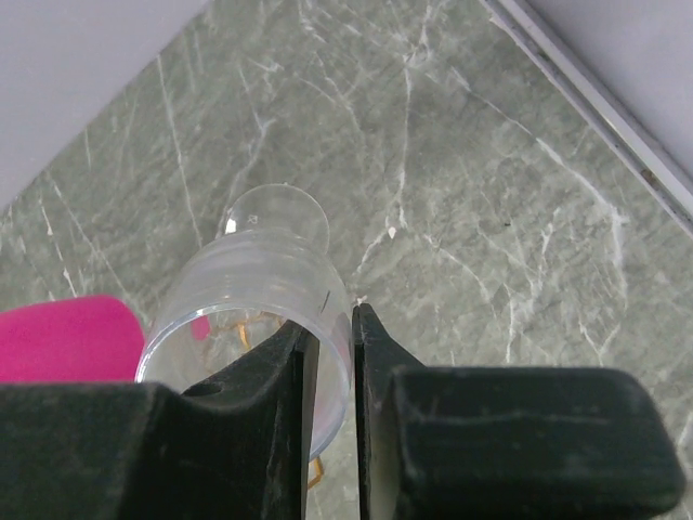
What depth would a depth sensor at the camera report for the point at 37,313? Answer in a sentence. It's about 254 millimetres away.
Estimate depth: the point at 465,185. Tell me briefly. Roughly 397 millimetres from the viewpoint.
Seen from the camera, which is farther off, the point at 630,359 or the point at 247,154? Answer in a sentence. The point at 247,154 sits farther back.
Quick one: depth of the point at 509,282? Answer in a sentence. Its depth is about 375 millimetres.
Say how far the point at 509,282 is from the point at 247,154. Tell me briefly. roughly 316 millimetres
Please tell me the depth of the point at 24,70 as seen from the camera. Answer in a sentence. I'd estimate 492 millimetres.
